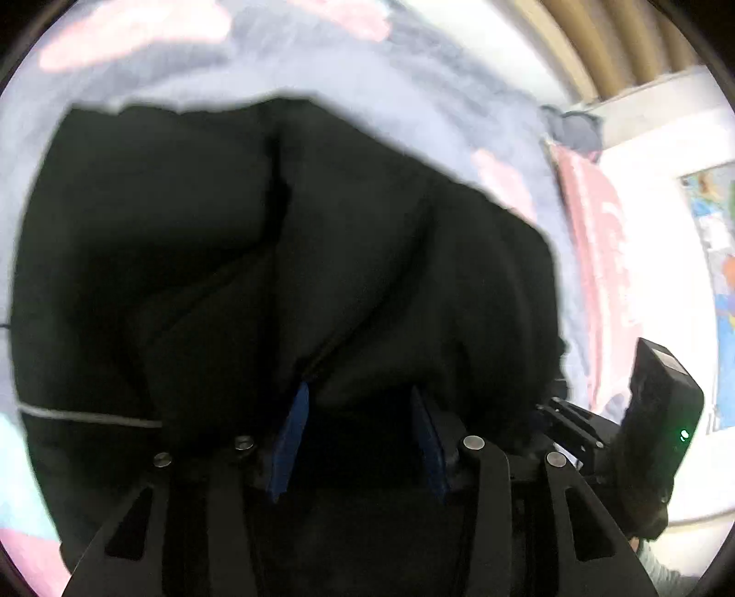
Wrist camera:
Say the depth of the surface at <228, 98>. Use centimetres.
In this image, the depth of the surface at <228, 98> is roughly 14.8 centimetres.

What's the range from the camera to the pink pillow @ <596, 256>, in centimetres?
The range from the camera to the pink pillow @ <596, 256> is 50.9 centimetres.

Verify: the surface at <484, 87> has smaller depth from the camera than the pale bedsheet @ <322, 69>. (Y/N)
N

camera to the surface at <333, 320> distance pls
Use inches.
The surface at <333, 320> is at a depth of 4.2 inches.

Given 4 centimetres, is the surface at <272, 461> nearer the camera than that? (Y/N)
N

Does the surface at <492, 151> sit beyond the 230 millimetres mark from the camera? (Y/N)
Y

